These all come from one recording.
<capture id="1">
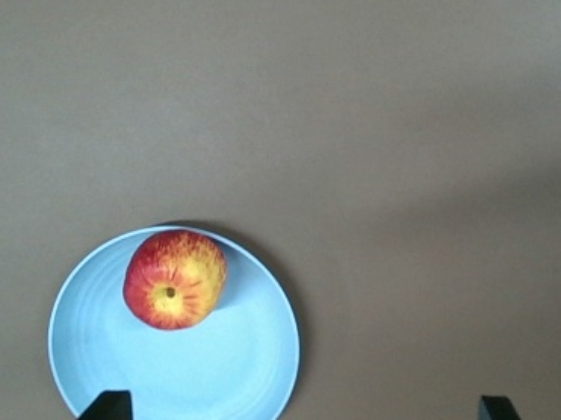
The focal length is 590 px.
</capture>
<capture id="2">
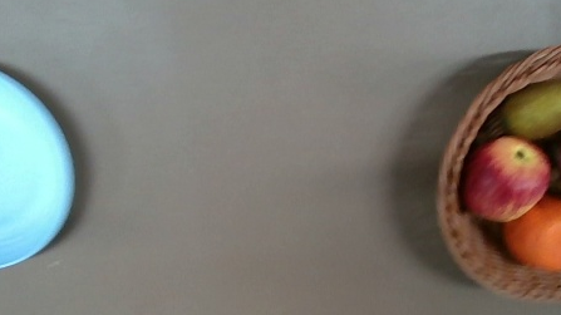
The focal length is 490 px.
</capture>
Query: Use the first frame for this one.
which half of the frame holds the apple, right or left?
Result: left
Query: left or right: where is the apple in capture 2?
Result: right
